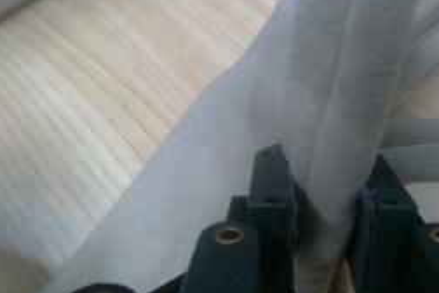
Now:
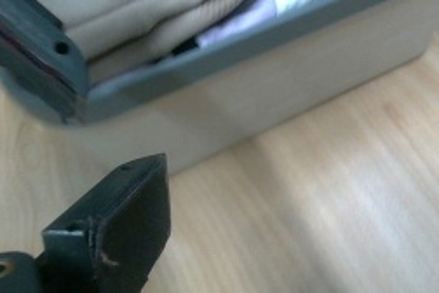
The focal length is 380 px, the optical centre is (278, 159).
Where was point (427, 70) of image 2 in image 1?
out of view
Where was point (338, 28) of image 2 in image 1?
out of view
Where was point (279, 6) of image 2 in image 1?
out of view
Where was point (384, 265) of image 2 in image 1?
[200, 66]
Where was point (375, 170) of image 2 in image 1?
out of view
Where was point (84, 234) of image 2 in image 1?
on the gripper
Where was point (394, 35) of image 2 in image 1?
out of view
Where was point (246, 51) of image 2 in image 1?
out of view
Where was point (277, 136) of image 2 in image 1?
out of view
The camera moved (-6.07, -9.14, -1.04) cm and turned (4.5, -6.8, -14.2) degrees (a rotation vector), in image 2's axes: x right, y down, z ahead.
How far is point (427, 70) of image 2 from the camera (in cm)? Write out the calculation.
In image 1: out of view, so can't triangulate
Depth by eye ≈ 26.8 cm
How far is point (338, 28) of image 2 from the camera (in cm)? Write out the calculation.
In image 1: out of view, so can't triangulate
Depth by eye ≈ 19.7 cm
